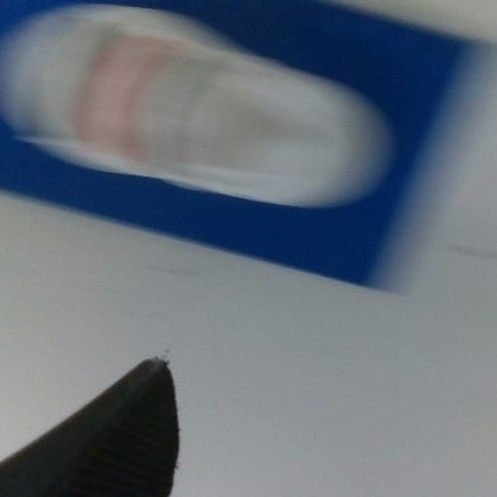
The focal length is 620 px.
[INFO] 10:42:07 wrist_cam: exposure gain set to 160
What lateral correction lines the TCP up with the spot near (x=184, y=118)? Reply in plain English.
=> The lateral move that lines the hand up with the spot near (x=184, y=118) is 0.061 m to the left.
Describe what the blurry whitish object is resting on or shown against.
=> The blurry whitish object is on a blue rectangle.
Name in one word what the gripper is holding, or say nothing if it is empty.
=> Nothing
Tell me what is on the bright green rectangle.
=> The rectangle is blue, not green; a blurry whitish object is on it.
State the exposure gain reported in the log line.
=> 160
